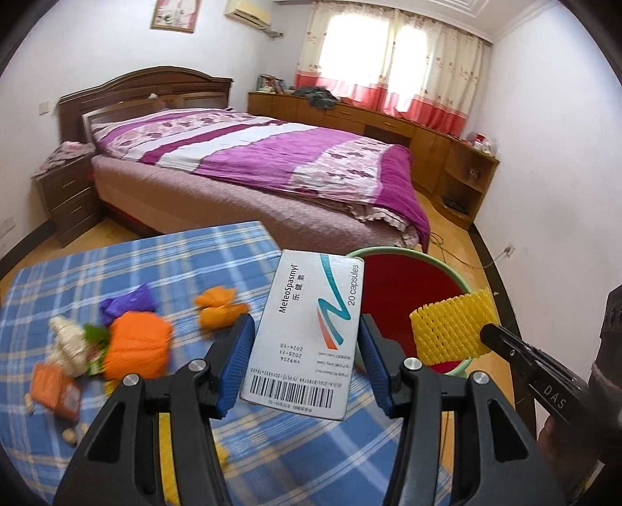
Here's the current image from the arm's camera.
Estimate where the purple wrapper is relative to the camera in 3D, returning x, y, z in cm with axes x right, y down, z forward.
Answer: (-21.9, 5.7, 22.7)
